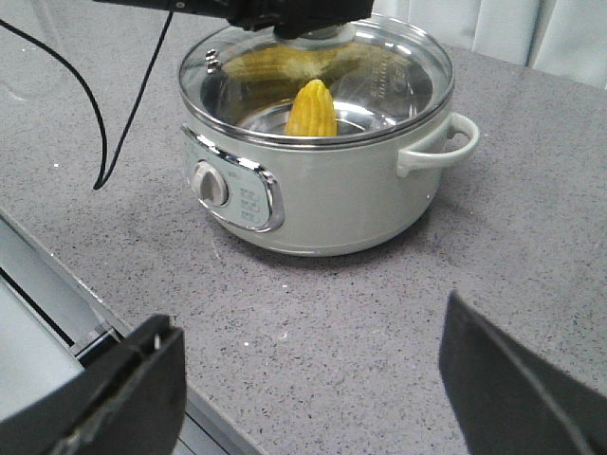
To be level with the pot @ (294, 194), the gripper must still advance 23.9 cm.
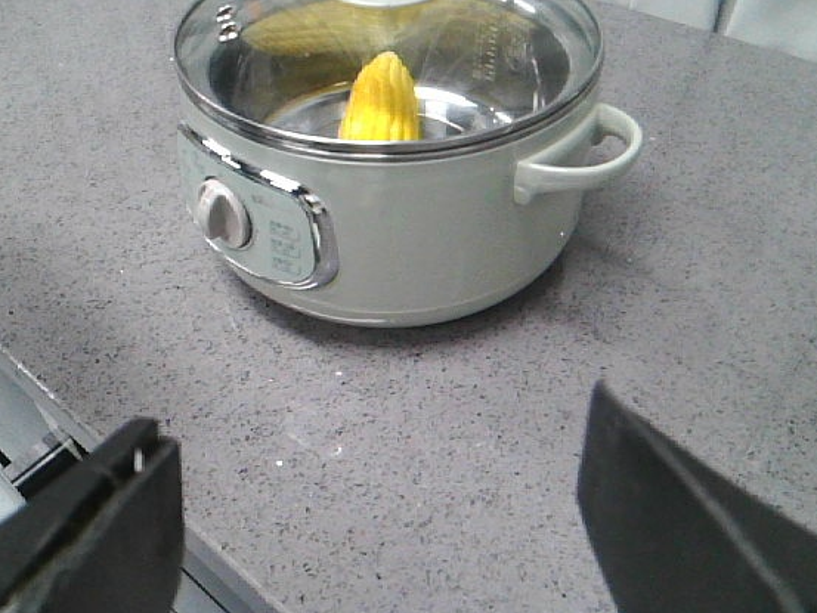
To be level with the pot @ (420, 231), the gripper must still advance 24.1 cm.
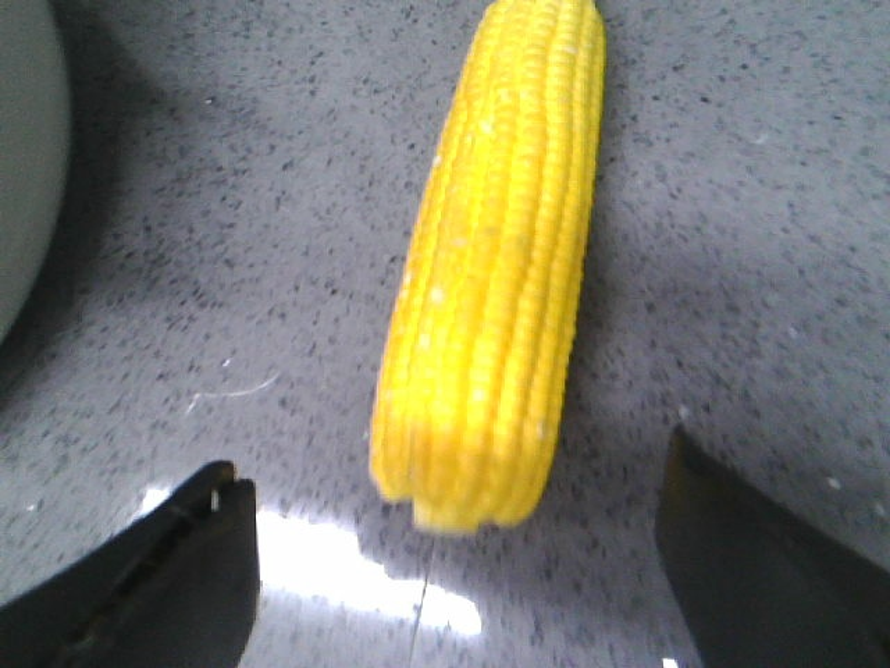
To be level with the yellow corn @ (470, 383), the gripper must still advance 6.2 cm.
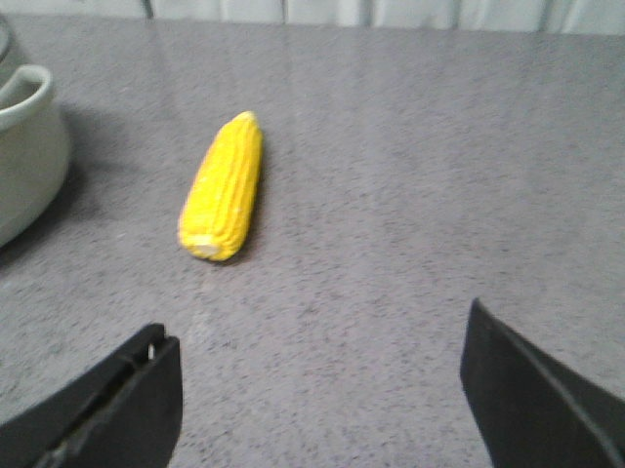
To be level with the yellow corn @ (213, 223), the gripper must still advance 23.5 cm.
